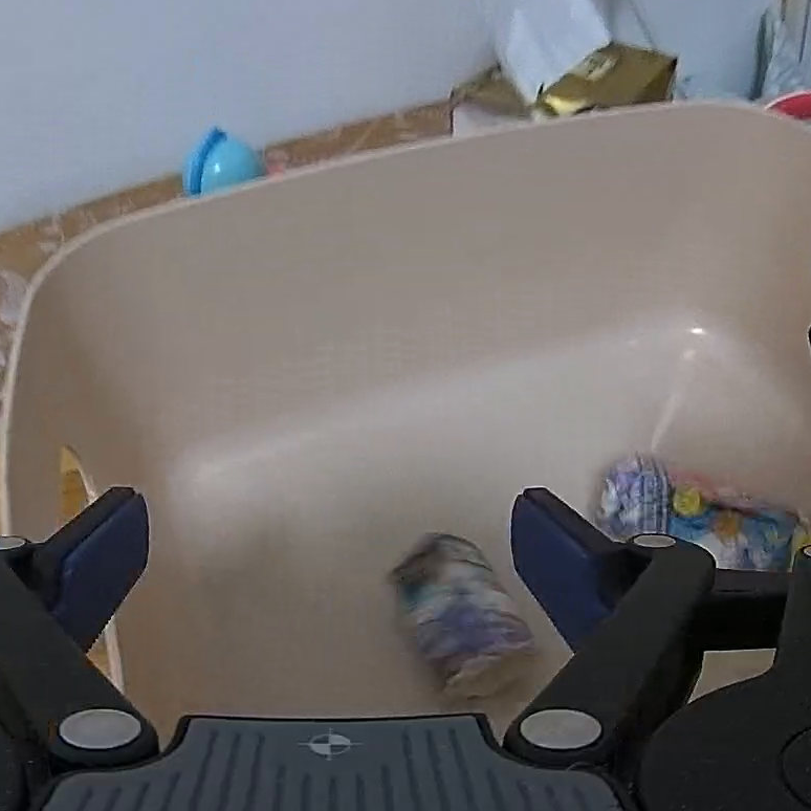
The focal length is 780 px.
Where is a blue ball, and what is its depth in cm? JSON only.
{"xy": [219, 158], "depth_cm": 40.5}
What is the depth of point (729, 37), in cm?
65.5
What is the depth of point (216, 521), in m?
0.300
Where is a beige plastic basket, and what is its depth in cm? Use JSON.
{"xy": [290, 215], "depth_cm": 27.1}
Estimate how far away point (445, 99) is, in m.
0.582
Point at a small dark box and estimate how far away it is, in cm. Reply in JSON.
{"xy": [460, 615], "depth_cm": 24.0}
